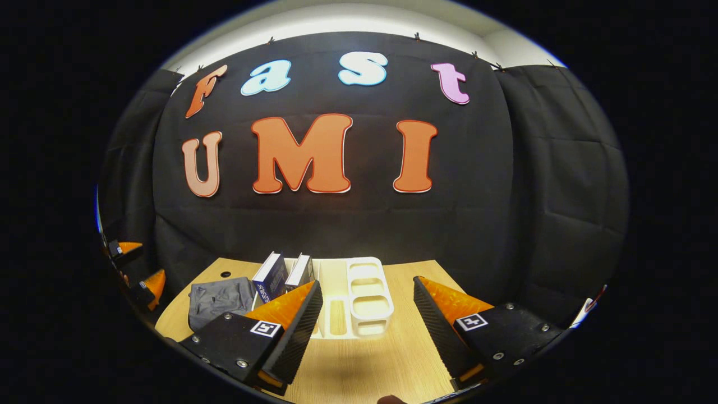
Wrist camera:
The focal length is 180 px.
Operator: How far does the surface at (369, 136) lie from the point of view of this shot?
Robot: The camera is 53.3 cm from the surface at (369, 136).
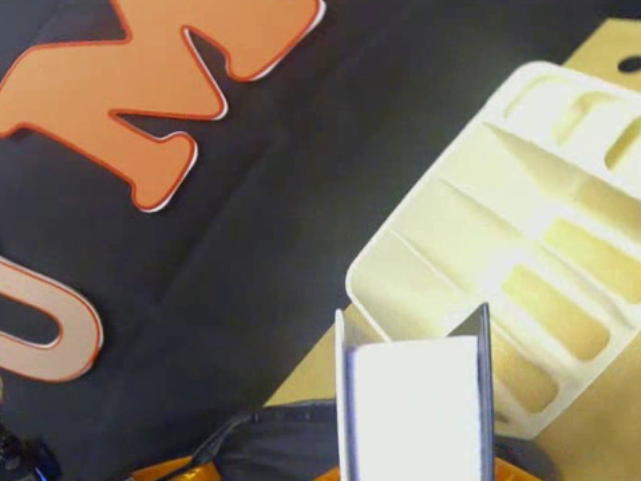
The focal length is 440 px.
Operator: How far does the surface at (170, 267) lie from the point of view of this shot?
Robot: The camera is 59.1 cm from the surface at (170, 267).
